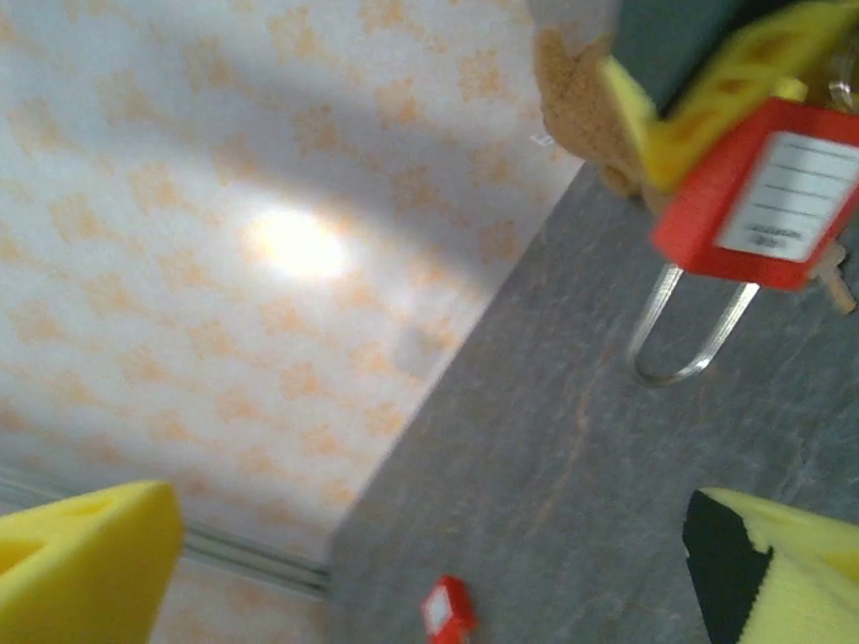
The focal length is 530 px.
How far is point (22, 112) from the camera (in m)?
0.53
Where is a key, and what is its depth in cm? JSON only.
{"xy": [827, 271], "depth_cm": 29.0}
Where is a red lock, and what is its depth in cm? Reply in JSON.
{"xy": [756, 213], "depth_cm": 13.2}
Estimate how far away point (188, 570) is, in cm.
71.5
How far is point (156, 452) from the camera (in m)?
0.70
